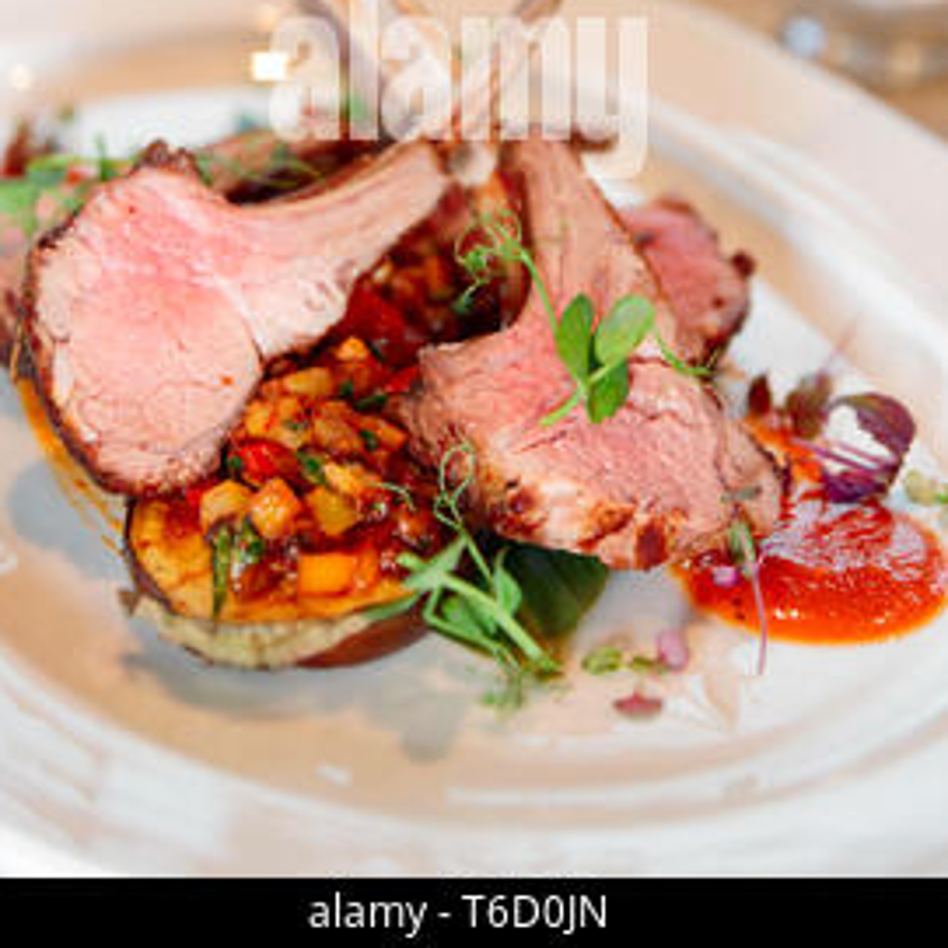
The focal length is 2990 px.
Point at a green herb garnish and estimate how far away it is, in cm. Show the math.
Pixel: (474, 596)
Edge pixels: (442, 463), (519, 701)
Apparent span = √((519 − 442)² + (701 − 463)²) = 250 px
Physical span ≈ 4.6 cm
Depth = focal length × physical span ÷ apparent span = 2990 × 4.6 ÷ 250 = 55.0 cm
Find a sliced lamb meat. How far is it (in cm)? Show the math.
Pixel: (582, 460)
Edge pixels: (508, 152), (659, 561)
Apparent span = √((659 − 508)² + (561 − 152)²) = 436 px
Physical span ≈ 8.2 cm
Depth = focal length × physical span ÷ apparent span = 2990 × 8.2 ÷ 436 = 56.2 cm
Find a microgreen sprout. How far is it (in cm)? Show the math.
Pixel: (571, 323)
Edge pixels: (467, 232), (708, 376)
Apparent span = √((708 − 467)² + (376 − 232)²) = 281 px
Physical span ≈ 5.4 cm
Depth = focal length × physical span ÷ apparent span = 2990 × 5.4 ÷ 281 = 57.5 cm
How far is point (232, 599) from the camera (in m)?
0.54
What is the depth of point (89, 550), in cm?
56.7
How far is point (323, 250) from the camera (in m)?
0.60
